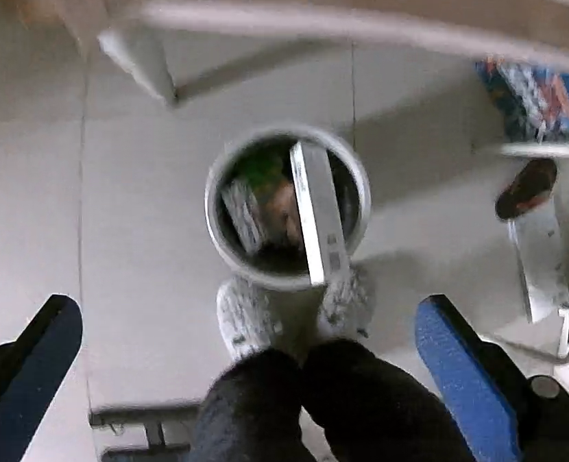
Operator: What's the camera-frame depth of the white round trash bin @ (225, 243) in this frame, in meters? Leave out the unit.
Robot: 0.631
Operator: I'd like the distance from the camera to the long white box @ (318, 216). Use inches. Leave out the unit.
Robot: 24.2
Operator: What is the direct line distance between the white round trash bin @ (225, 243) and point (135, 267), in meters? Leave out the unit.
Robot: 0.340
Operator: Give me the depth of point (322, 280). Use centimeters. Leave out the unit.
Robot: 60.7
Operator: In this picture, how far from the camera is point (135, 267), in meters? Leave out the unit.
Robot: 0.871
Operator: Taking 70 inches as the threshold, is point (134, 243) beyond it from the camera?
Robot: nope
